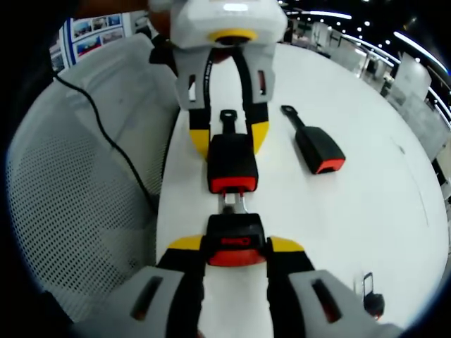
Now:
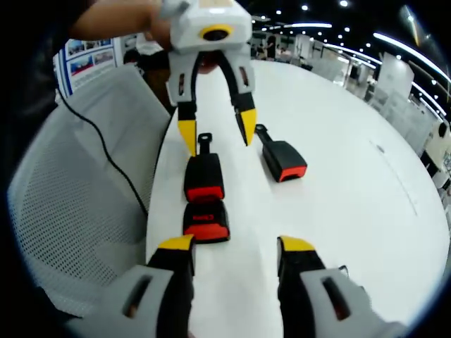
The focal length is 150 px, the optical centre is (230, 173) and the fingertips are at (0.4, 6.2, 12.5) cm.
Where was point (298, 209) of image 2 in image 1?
[334, 207]
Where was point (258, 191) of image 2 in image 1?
[293, 183]
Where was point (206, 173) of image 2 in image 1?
[234, 160]
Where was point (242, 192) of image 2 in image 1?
[274, 183]
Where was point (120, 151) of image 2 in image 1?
[128, 131]
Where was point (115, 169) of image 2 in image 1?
[119, 153]
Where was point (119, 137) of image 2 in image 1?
[126, 115]
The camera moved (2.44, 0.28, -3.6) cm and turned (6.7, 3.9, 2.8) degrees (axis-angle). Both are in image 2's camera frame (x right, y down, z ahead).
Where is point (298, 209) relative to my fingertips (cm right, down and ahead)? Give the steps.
Same point in image 1: (334, 207)
Lens distortion: too large to triangulate
Estimated depth: about 18.4 cm
Right of the camera: about 9.2 cm
Down from the camera: about 4.9 cm
From the fingertips = (right, down, depth) - fingertips = (9.2, 4.9, 18.4) - (0.4, 6.2, 12.5) = (8.8, -1.3, 5.9) cm
Between the fingers? no
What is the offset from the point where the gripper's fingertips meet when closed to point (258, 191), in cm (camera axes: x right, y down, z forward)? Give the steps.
Same point in image 1: (293, 183)
Lens distortion: too large to triangulate
Estimated depth: about 20.5 cm
Right of the camera: about 4.0 cm
Down from the camera: about 2.6 cm
From the fingertips = (right, down, depth) - fingertips = (4.0, 2.6, 20.5) - (0.4, 6.2, 12.5) = (3.6, -3.6, 8.0) cm
Between the fingers? no
